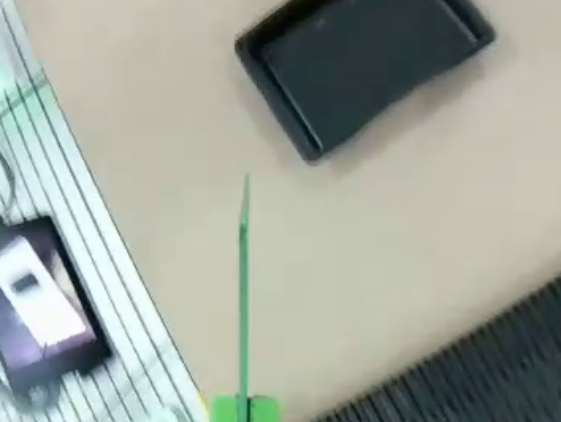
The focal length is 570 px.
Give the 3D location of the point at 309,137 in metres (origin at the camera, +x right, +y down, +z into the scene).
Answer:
(0.025, -0.063, 0.484)

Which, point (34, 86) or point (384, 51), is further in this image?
point (34, 86)

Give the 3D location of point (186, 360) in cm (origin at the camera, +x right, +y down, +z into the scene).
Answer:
(-9.0, 14.4, 52.6)

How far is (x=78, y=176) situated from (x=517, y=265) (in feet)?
1.989

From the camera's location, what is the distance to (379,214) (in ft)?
1.538

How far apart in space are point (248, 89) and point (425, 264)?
9.01 inches

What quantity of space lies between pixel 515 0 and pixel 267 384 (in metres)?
0.404

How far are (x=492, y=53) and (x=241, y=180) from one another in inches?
9.87

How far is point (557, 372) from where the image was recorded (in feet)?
1.244

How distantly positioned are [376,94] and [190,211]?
0.206 meters

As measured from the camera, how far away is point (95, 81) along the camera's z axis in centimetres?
60.4

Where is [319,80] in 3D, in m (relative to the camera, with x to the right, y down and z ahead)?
(0.036, -0.118, 0.500)

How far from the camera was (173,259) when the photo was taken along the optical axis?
0.542m

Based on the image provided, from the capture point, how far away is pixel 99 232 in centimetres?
75.6

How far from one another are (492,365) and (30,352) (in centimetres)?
56.0

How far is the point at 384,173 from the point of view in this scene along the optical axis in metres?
0.470

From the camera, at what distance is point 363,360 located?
1.512ft

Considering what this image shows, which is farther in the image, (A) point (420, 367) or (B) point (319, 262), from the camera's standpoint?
(B) point (319, 262)

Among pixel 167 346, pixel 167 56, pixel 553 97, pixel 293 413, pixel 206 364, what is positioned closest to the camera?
pixel 553 97

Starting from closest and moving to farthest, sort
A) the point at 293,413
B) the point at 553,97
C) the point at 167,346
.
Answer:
the point at 553,97 → the point at 293,413 → the point at 167,346

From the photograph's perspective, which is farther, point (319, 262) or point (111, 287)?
point (111, 287)

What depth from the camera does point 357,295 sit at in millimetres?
469

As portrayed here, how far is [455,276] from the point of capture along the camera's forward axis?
0.439m
